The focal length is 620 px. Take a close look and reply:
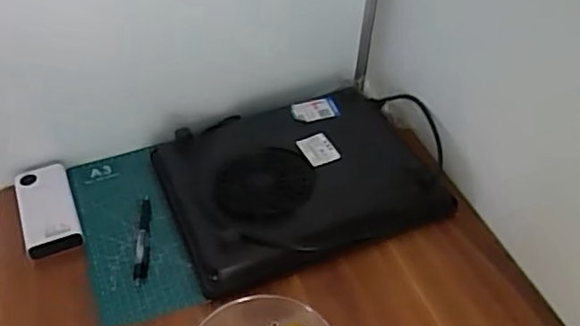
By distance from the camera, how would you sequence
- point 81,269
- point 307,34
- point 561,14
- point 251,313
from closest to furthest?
point 251,313 → point 81,269 → point 307,34 → point 561,14

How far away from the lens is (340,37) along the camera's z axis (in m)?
0.87

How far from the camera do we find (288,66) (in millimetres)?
898

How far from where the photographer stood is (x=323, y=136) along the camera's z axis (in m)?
0.84

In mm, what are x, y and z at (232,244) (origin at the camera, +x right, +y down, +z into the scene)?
(-66, 93, 707)

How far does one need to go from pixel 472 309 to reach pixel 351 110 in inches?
13.20

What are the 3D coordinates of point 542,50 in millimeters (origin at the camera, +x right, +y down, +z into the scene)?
(440, -196, 1078)

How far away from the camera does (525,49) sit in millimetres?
1084

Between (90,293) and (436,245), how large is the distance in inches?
16.50

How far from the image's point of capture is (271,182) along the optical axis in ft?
2.53

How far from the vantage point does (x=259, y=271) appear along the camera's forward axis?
2.345 feet

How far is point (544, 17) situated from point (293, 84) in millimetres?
453

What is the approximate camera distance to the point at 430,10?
1.01m

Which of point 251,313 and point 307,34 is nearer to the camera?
point 251,313

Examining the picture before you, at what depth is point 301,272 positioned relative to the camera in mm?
719

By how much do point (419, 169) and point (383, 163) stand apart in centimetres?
4.6

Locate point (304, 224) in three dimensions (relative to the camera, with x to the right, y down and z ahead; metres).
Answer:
(0.017, 0.074, 0.738)

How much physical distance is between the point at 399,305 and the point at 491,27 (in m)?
0.57

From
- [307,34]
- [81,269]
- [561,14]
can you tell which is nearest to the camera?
[81,269]

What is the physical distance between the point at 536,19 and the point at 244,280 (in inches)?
26.98

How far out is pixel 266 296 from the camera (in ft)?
2.29

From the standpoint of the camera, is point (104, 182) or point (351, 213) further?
point (104, 182)

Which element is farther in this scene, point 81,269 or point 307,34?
point 307,34
